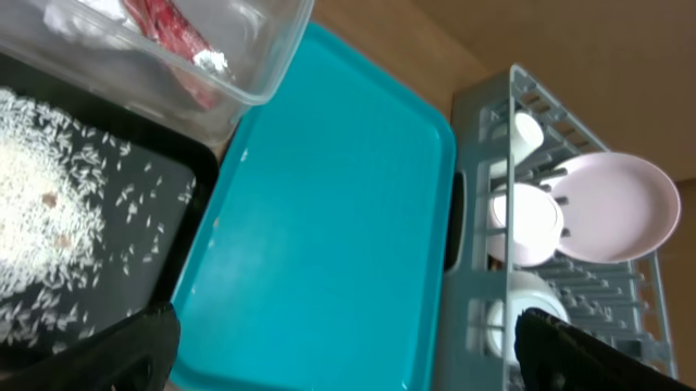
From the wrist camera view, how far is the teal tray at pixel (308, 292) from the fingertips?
28.3 centimeters
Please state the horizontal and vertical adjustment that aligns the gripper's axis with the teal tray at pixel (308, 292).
left: 4.3 centimeters, down: 17.9 centimeters
